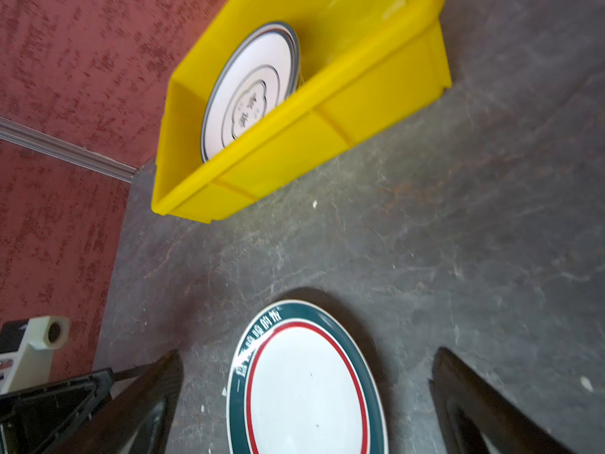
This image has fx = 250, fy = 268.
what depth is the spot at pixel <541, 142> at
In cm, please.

17.7 cm

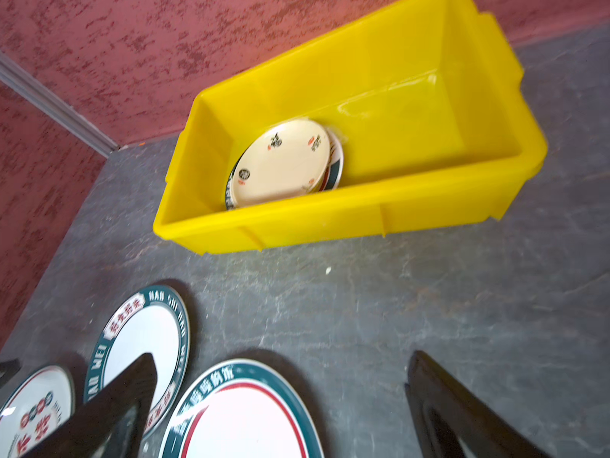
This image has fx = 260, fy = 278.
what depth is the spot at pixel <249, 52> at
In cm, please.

41.4 cm

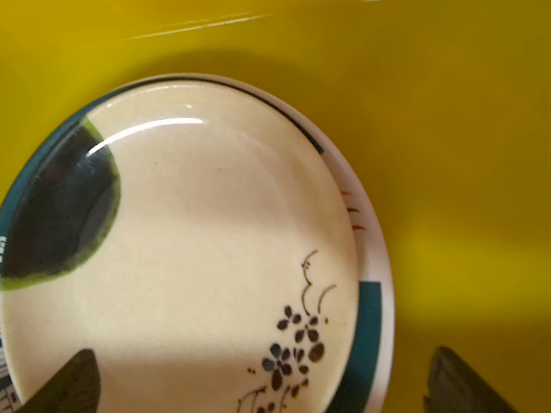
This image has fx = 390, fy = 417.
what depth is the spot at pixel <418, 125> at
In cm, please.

17.4 cm

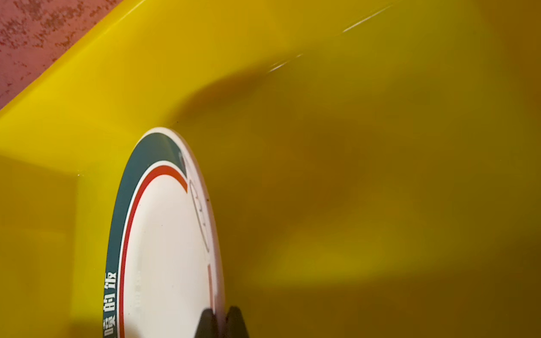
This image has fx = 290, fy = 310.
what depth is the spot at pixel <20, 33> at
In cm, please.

18.5 cm

